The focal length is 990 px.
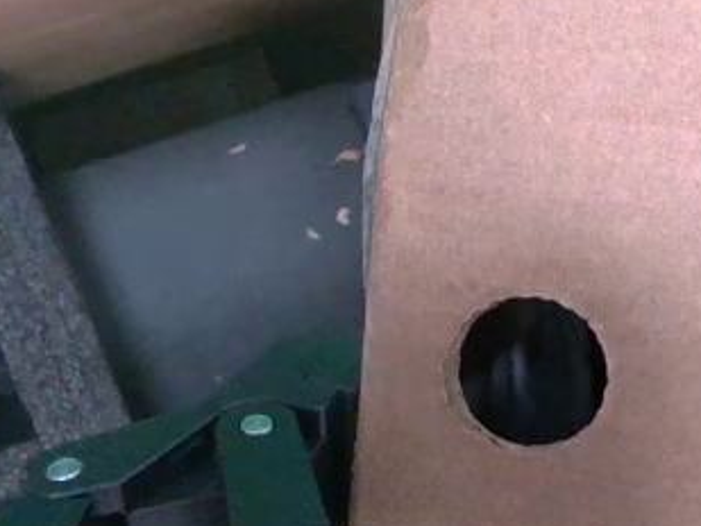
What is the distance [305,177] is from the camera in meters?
0.55

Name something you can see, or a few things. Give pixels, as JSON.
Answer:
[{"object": "box", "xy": [602, 64]}]

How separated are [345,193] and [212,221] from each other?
0.07 m

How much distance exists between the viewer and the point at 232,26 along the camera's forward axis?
0.50 metres

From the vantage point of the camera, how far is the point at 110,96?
1.778ft

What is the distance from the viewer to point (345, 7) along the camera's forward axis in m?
0.54

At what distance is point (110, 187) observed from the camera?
0.54 metres

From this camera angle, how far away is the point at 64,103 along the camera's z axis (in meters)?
0.54

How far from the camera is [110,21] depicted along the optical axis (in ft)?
1.40

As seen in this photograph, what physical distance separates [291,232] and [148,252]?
7.6 centimetres

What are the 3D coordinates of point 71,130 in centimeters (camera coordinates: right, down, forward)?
(-14.4, -6.9, 54.0)

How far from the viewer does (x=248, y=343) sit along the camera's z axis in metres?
0.55

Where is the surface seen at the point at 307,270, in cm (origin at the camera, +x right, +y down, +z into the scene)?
(-2.2, 0.5, 55.4)
